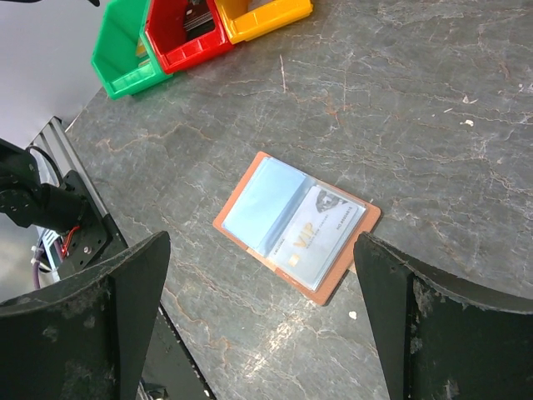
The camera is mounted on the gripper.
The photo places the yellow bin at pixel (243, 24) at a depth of 43.7 cm.
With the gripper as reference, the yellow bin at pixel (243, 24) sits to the left.
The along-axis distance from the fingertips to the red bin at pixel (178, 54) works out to 39.5 cm.
